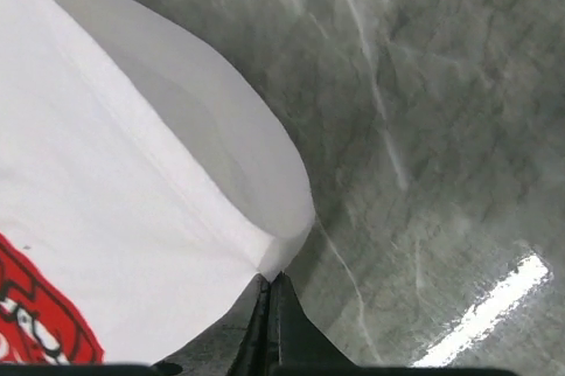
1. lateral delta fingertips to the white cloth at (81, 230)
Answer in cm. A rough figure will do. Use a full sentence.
Seen from the wrist camera, the white cloth at (81, 230) is offset from the fingertips by 13 cm left.
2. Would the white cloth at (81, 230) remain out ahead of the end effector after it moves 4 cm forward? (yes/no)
Yes
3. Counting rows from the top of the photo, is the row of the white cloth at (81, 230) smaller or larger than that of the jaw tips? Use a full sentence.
The row number is smaller for the white cloth at (81, 230).
